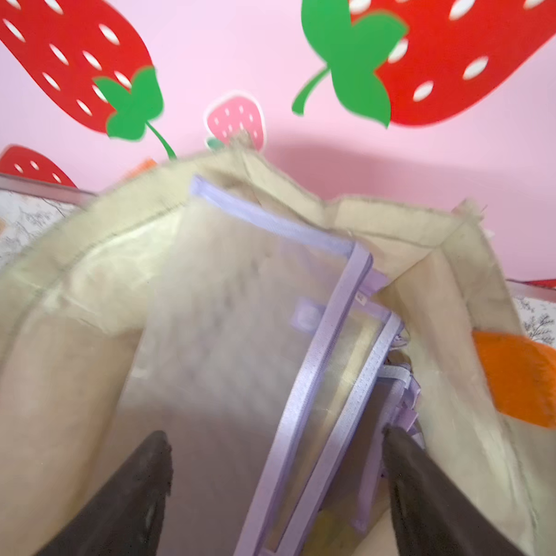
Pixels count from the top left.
Q: need to line the fingers up with the orange handles, which way, left or right?
A: right
Q: Would a 0.03 m advance of the TCP along its approach vector fall short of the orange handles? Write 1 for yes and 0 for no.
A: 1
